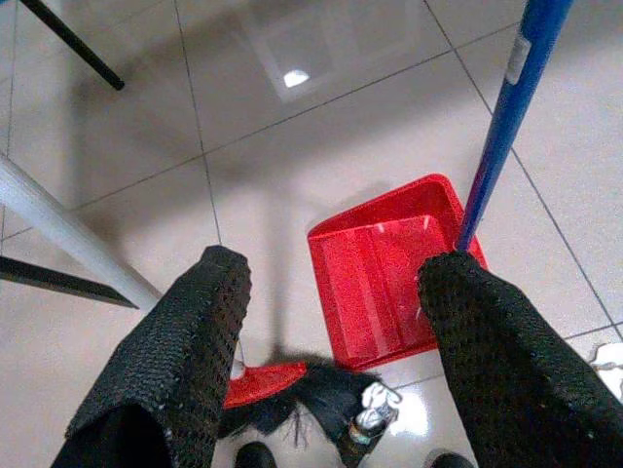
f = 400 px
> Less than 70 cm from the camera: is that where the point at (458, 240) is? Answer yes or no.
yes
